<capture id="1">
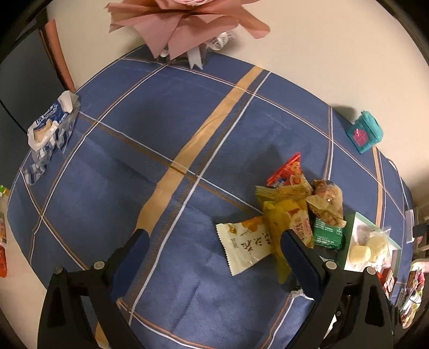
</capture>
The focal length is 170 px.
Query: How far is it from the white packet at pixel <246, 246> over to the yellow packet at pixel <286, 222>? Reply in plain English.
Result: The white packet at pixel <246, 246> and the yellow packet at pixel <286, 222> sit about 5.8 cm from each other.
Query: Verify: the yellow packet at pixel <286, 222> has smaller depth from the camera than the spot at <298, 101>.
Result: Yes
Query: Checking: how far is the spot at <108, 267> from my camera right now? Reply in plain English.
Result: The spot at <108, 267> sits 6.3 cm from the camera.
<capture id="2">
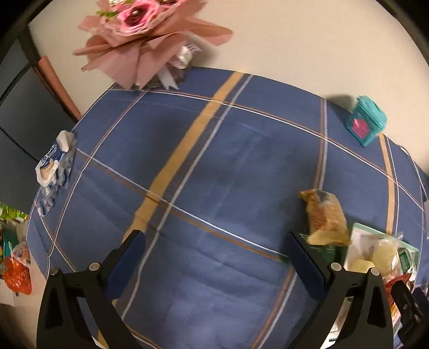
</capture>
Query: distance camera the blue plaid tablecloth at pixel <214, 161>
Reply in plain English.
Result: From the viewpoint of this photo, the blue plaid tablecloth at pixel <214, 161> is 25.2 cm away.
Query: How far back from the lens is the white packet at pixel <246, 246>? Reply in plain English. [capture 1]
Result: Looking through the camera, the white packet at pixel <246, 246> is about 18.3 cm away.
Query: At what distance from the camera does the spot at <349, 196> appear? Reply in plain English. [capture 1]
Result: The distance between the lens and the spot at <349, 196> is 24.0 cm.
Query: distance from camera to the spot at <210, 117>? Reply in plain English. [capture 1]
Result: The camera sees the spot at <210, 117> at a depth of 26.4 cm.
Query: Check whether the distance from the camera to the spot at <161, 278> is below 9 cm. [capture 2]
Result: No
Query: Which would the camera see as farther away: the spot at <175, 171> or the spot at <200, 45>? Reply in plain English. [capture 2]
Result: Comparing how far the spot at <175, 171> and the spot at <200, 45> are from the camera, the farther is the spot at <200, 45>.
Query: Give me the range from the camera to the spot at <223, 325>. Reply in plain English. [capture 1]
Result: The distance between the lens and the spot at <223, 325> is 15.4 cm.
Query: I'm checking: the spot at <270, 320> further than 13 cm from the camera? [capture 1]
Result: Yes
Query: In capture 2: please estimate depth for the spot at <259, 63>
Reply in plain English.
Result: The depth of the spot at <259, 63> is 31.7 cm.
